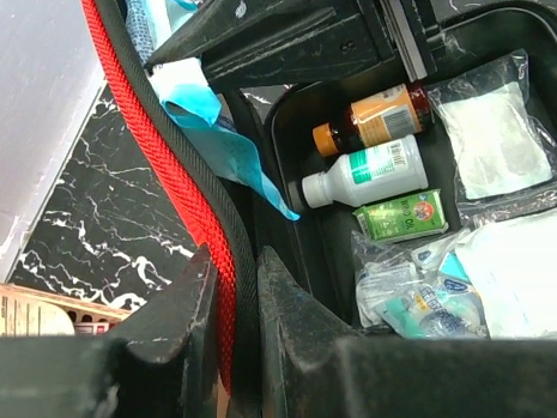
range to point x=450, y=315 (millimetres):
340
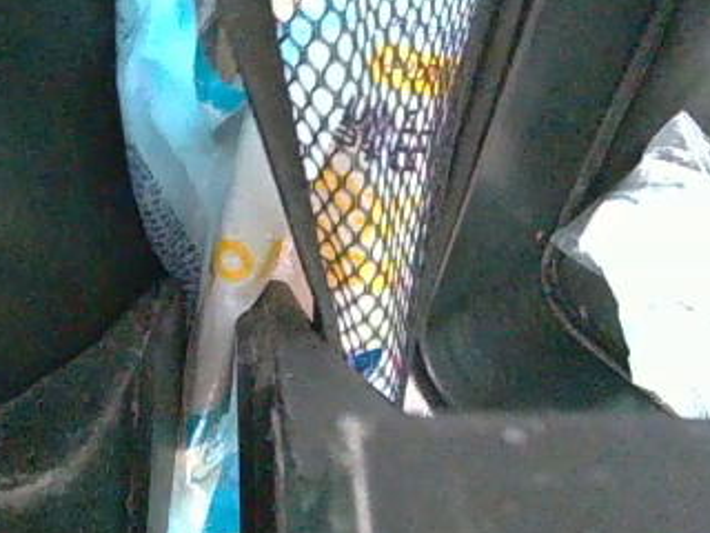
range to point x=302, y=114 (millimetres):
119
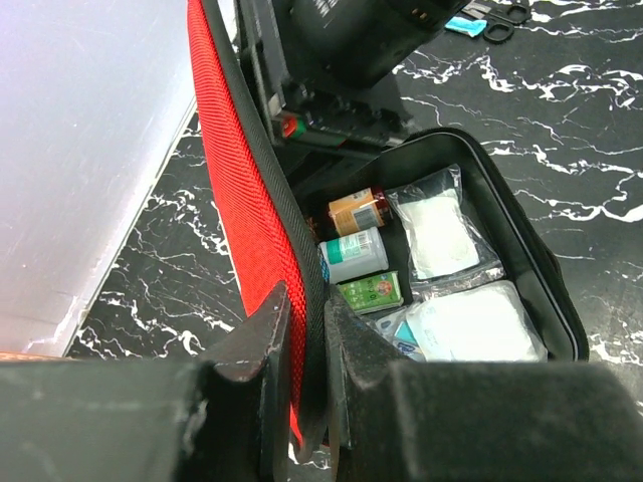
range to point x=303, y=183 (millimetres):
221
